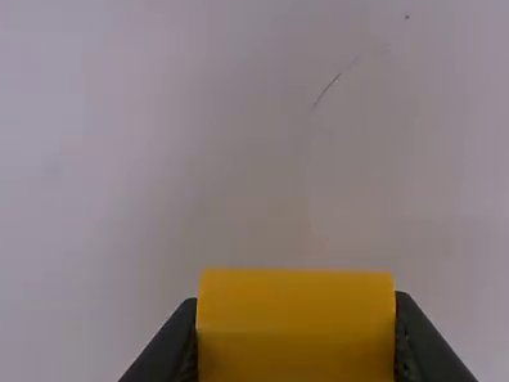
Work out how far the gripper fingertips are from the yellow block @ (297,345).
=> 0.014 m
